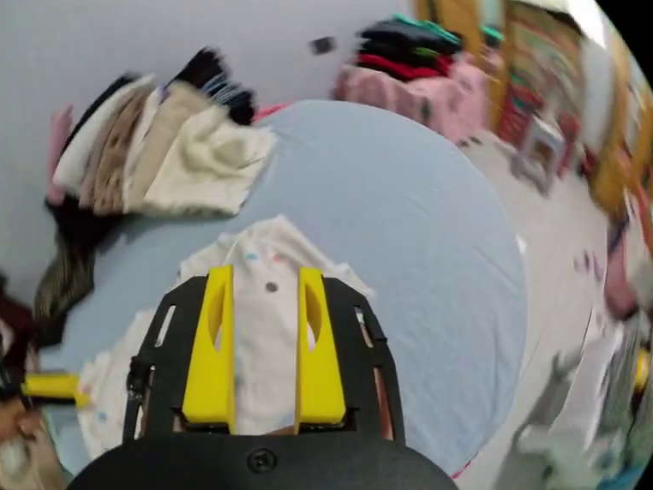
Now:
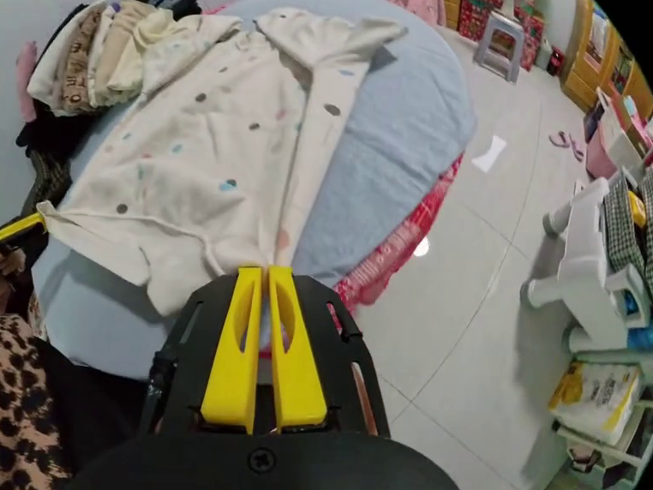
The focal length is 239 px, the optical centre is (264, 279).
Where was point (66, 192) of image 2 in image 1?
[88, 298]
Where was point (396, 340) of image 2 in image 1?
hidden
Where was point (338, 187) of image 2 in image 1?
hidden
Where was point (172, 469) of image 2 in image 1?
on the gripper
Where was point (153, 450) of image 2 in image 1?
on the gripper
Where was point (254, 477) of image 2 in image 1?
on the gripper
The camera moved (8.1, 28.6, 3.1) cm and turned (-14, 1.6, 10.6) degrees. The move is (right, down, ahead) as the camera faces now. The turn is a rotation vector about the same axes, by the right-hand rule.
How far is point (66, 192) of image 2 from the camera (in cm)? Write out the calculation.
Match in image 1: (88, 298)
Lens distortion: too large to triangulate
Depth by eye: about 57.8 cm
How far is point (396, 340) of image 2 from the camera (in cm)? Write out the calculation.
Match in image 1: hidden, so can't triangulate
Depth by eye: about 95.8 cm
